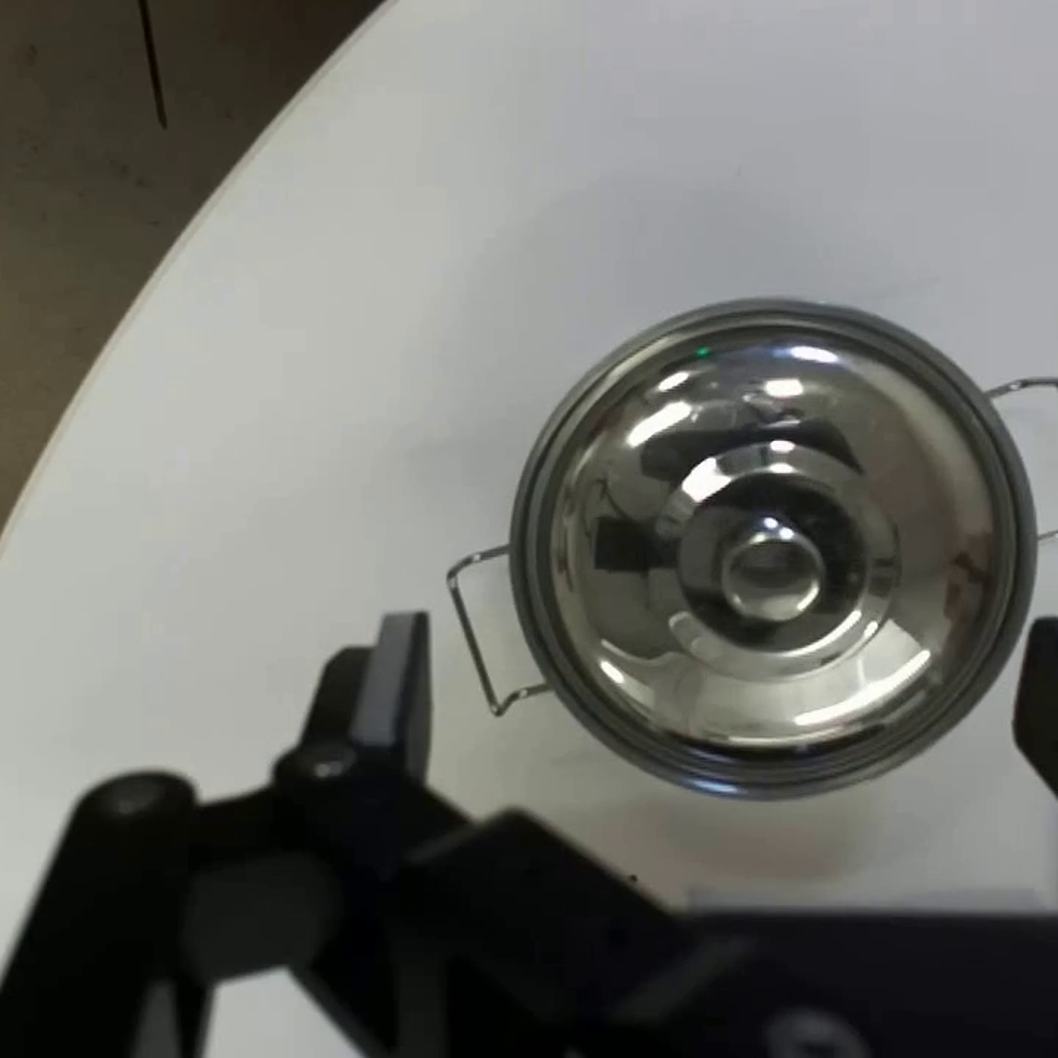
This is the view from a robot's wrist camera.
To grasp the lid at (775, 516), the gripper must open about 10 cm.
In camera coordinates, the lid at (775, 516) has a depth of 20 cm.
